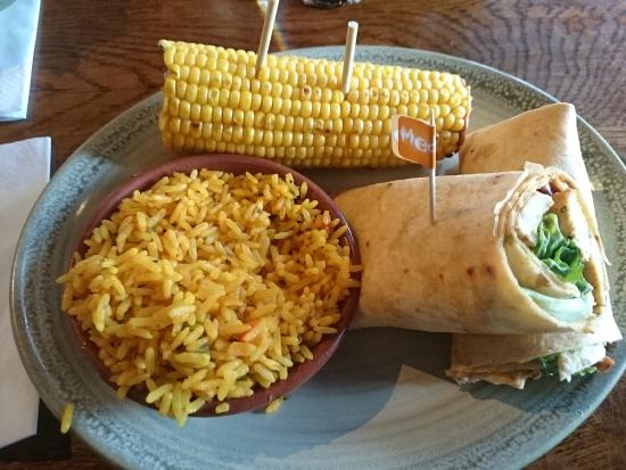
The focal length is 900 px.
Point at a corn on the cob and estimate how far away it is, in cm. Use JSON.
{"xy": [301, 106], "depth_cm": 43.4}
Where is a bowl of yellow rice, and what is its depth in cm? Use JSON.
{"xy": [212, 285], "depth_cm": 38.1}
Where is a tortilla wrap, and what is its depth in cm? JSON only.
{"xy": [450, 254], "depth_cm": 38.1}
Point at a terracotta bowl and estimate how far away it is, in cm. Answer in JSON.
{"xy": [229, 167], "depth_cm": 43.3}
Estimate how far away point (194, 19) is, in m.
0.547
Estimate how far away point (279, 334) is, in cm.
38.2
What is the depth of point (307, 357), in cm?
38.3
